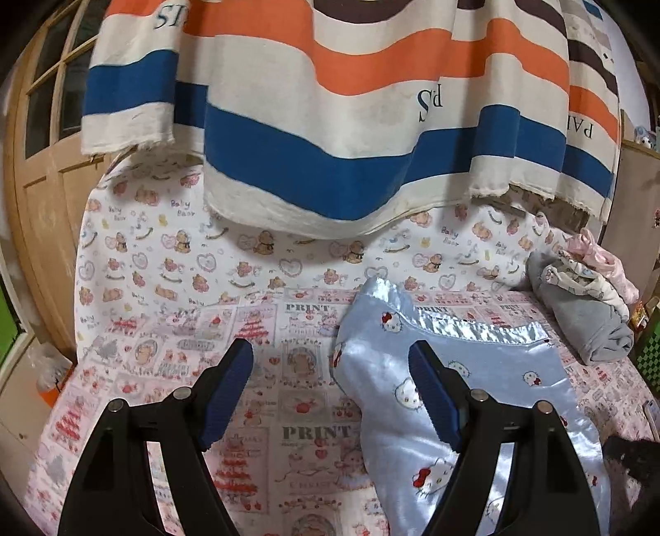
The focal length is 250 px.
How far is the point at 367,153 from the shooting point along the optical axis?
21.4 cm

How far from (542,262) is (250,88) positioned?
539mm

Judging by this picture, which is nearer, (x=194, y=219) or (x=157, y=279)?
(x=194, y=219)

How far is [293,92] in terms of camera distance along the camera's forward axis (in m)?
0.173

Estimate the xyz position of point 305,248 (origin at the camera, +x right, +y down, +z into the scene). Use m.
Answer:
(-0.032, -0.037, 0.349)

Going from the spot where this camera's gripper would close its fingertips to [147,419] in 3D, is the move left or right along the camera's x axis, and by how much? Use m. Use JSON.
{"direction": "left", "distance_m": 0.059}

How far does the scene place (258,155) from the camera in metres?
0.203

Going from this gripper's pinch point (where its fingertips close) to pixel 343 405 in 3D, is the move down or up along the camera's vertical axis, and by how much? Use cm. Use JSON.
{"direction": "down", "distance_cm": 7.6}

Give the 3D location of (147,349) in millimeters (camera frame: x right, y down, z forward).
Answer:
(-198, 81, 218)

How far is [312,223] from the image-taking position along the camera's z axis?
24.3 centimetres

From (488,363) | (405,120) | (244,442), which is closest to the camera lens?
(244,442)

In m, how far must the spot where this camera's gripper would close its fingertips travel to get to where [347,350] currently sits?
0.094

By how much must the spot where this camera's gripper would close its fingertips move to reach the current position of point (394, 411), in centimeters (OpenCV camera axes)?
(4.9, 6.7, 3.6)

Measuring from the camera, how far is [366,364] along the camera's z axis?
208 mm

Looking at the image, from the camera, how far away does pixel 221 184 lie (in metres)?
0.230

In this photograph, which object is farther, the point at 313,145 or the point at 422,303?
the point at 422,303

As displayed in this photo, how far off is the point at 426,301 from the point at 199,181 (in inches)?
14.12

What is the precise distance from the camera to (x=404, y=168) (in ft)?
0.809

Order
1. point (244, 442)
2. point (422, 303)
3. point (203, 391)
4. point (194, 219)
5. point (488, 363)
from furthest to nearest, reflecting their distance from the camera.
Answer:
point (422, 303)
point (194, 219)
point (488, 363)
point (244, 442)
point (203, 391)

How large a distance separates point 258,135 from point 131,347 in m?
0.260

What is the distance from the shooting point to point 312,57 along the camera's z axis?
0.543ft

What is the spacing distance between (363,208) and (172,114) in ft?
0.759

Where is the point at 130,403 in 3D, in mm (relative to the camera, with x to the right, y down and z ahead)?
(-182, 118, 156)

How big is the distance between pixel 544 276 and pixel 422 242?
25.2 cm

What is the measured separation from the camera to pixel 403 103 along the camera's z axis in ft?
0.601

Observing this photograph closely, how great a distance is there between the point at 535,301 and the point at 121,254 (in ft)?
2.539

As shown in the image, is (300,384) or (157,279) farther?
(157,279)
